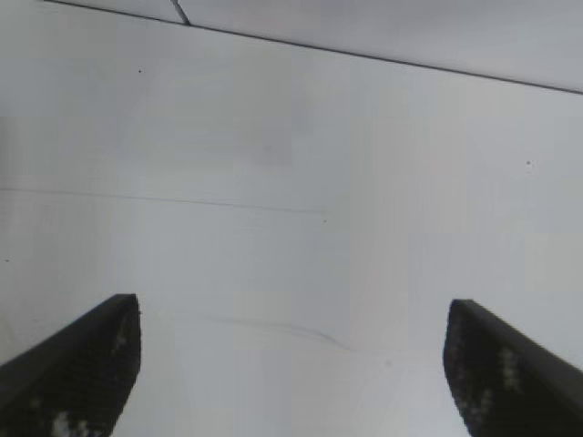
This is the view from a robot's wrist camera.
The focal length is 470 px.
Tell me the distance from the viewpoint to the point at (136, 291).
1) 88.9 centimeters
2) 18.7 centimeters
3) 52.9 centimeters
4) 31.5 centimeters
4)
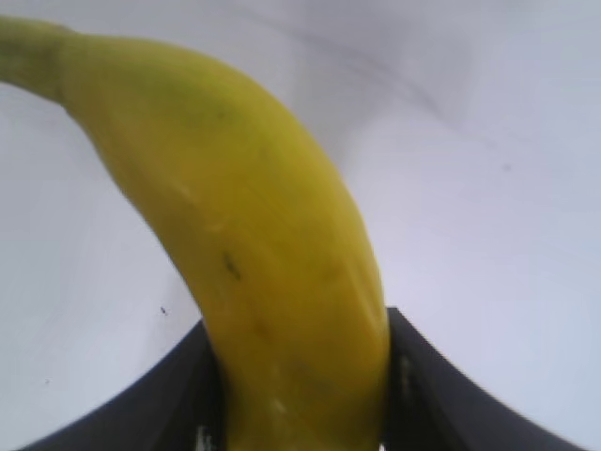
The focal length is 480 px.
Tell me the distance from the viewpoint to the point at (464, 365).
1) 14.4 centimeters
2) 27.0 centimeters
3) 4.1 centimeters
4) 7.7 centimeters
2)
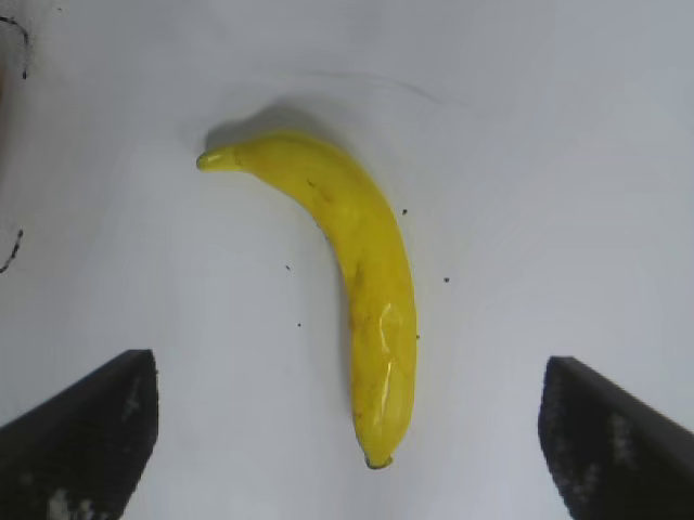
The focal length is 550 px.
Tell me the distance from the viewpoint to the point at (659, 404).
1) 27.9 centimeters
2) 48.7 centimeters
3) 85.0 centimeters
4) 148.4 centimeters
1)
